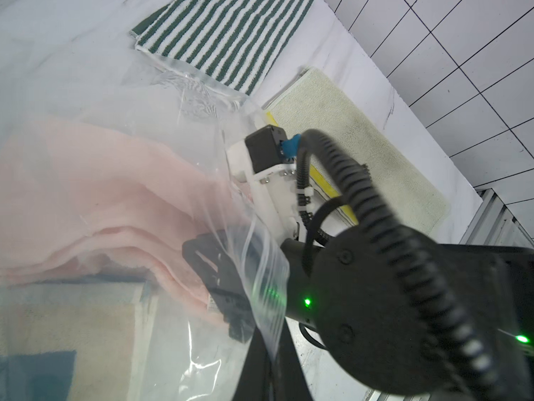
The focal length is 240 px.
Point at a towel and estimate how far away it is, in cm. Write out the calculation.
Location: (312, 105)
Opposite edges: (288, 87), (434, 228)
Span in pixels = sqrt((434 - 288)**2 + (228 - 87)**2) = 203 px
Real span ~ 34.4 cm
Depth = focal length * real span / span in pixels = 240 * 34.4 / 203 = 40.7 cm
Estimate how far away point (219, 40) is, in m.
0.388
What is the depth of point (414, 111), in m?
0.543
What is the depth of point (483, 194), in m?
0.512
